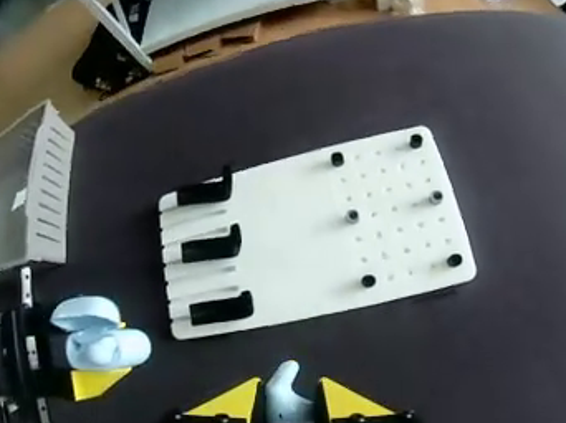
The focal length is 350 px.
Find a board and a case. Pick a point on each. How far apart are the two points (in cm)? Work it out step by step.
Board: at (313, 228), depth ~ 32.3 cm
Case: at (98, 349), depth ~ 15.9 cm
Difference in the image plane ~ 14.1 cm
Depth difference = 32.3 - 15.9 = 16.4 cm
Total distance = sqrt(difference in the image plane**2 + depth difference**2) = sqrt(14.1**2 + 16.4**2) = 21.6 cm
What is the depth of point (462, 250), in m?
0.292
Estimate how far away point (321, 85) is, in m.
0.358
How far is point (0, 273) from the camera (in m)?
0.352
